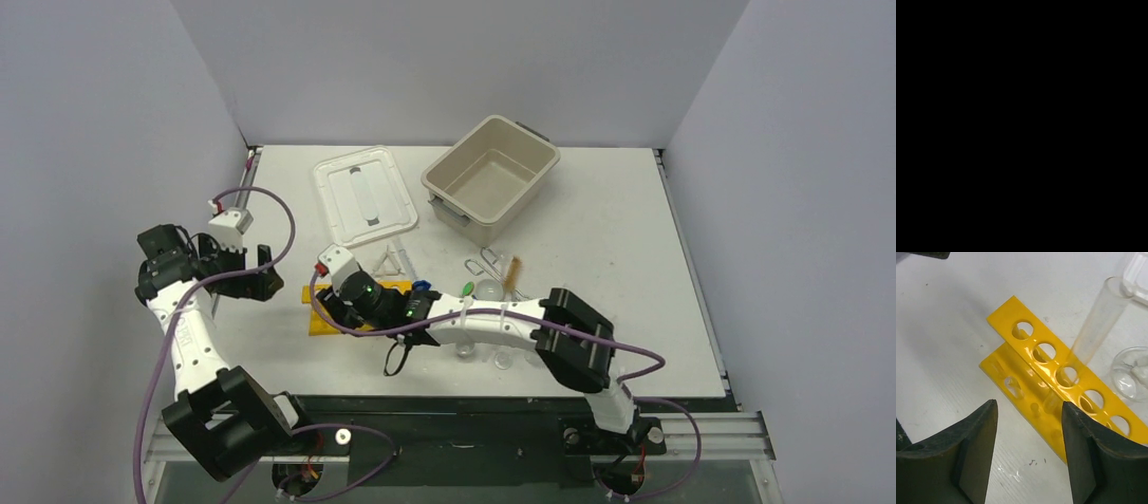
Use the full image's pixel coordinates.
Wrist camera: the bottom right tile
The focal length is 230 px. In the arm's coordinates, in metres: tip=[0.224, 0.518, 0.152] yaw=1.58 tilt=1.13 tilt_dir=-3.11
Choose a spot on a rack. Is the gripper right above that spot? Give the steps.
Rack: pixel (1060, 389)
Going straight down, the gripper lands at: (1037, 420)
Error right in the image ~ 0.024 m
Error up in the image ~ 0.022 m
Image right, in the arm's axes = (cos(yaw), sin(yaw)) = (cos(1.58), sin(1.58)) = (-0.009, 1.000)
Image up, in the arm's axes = (-sin(yaw), cos(yaw)) = (-1.000, -0.009)
Move = error right * image right + error up * image up = 0.024 * (-0.009, 1.000) + 0.022 * (-1.000, -0.009) = (-0.022, 0.024) m
Target = tip + move = (0.224, 0.518) + (-0.022, 0.024) = (0.202, 0.542) m
Distance to move = sqrt((-0.022)**2 + 0.024**2) = 0.033 m
Lined up (within 0.02 m)? 0.033 >= 0.02, so no
